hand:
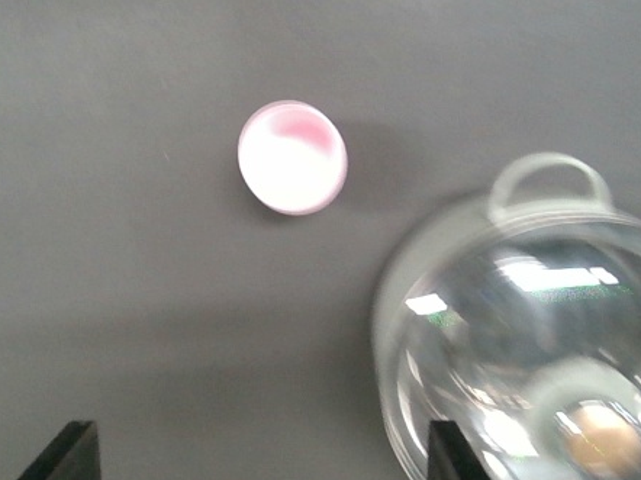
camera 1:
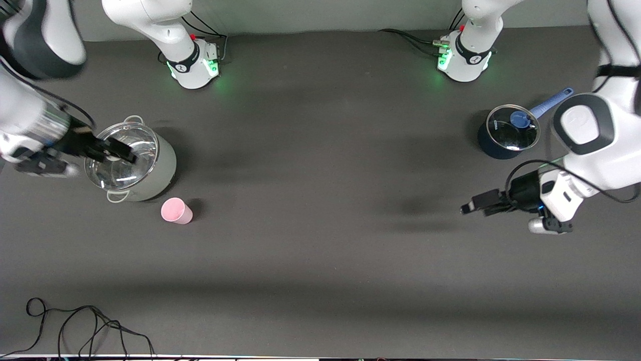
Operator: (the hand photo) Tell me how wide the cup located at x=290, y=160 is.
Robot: 8.5 centimeters
